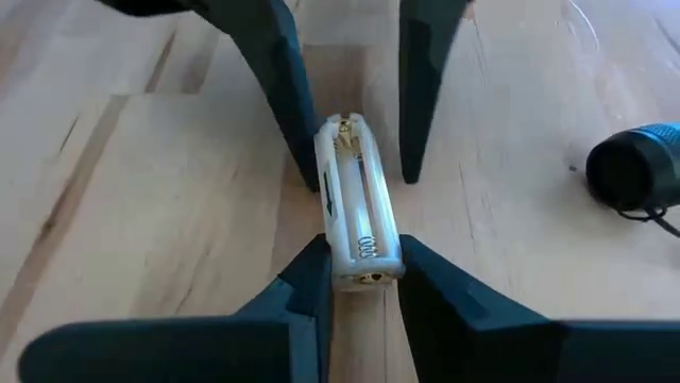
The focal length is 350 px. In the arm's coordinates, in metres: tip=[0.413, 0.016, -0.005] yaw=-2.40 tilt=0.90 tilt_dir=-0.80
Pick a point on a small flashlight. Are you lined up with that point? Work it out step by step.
Small flashlight: at (638, 164)
Spot straight below the gripper: (372, 251)
Offset right in the picture ~ 0.080 m
Offset up in the picture ~ 0.021 m
Picture right, in the arm's axes = (cos(yaw), sin(yaw)) = (cos(-2.40), sin(-2.40)) = (-0.737, -0.675)
Picture up, in the arm's axes = (-sin(yaw), cos(yaw)) = (0.675, -0.737)
Move = offset right * picture right + offset up * picture up = 0.080 * (-0.737, -0.675) + 0.021 * (0.675, -0.737) = (-0.045, -0.069) m
New position = tip + move = (0.413, 0.016) + (-0.045, -0.069) = (0.368, -0.053) m
Length of the move = sqrt((-0.045)**2 + (-0.069)**2) = 0.082 m
Lined up (within 0.02 m)? 0.082 >= 0.02, so no
